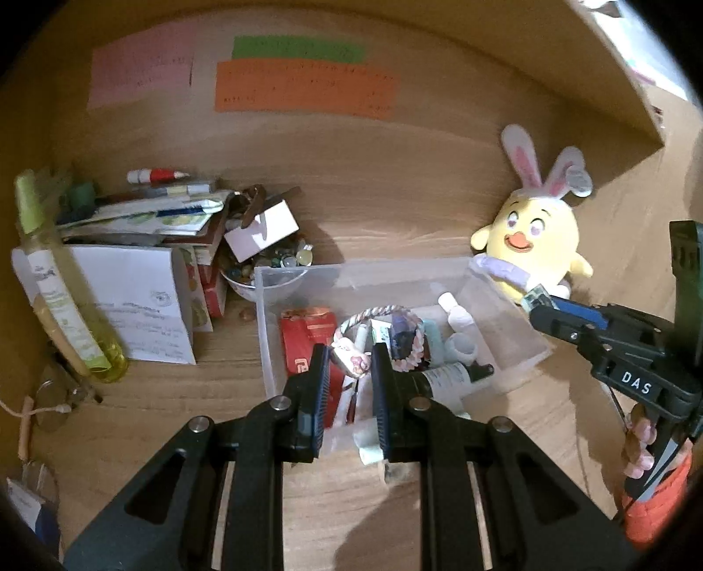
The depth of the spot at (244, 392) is 222 millimetres.
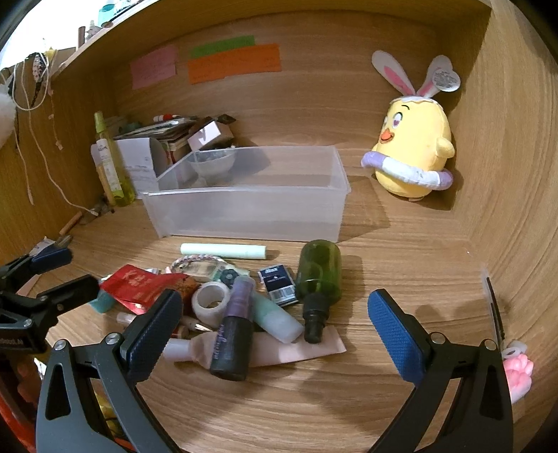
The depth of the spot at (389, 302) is 90 millimetres.
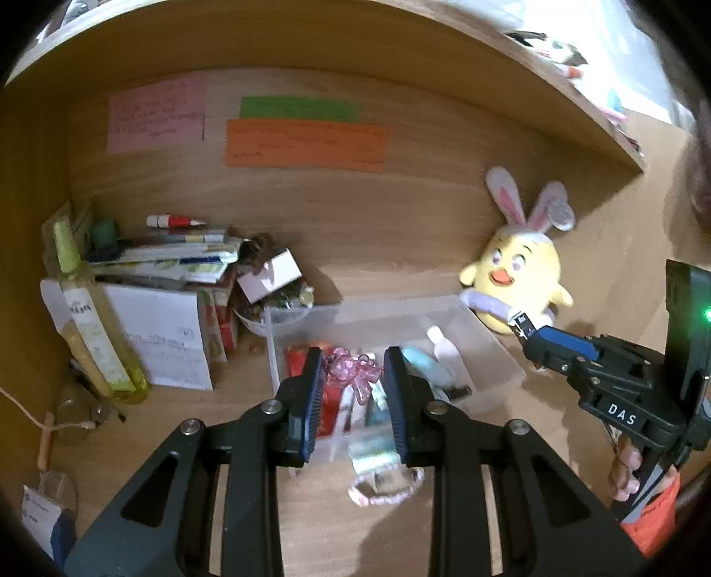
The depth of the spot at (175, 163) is 263 millimetres.
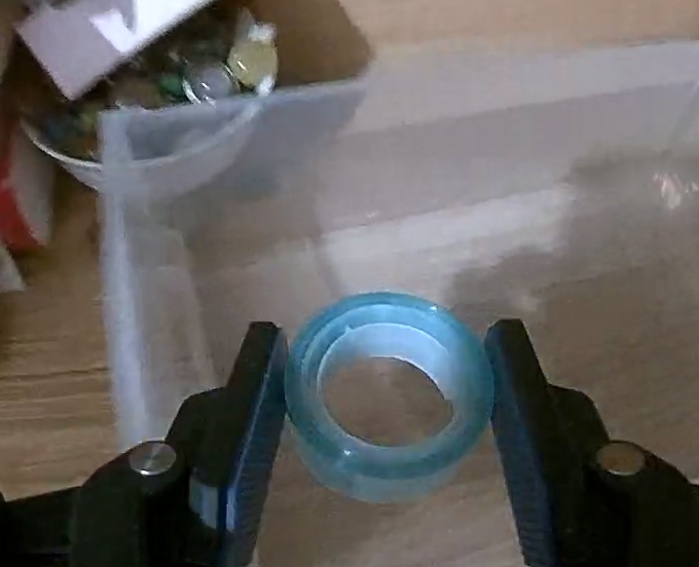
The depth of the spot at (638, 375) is 227 millimetres.
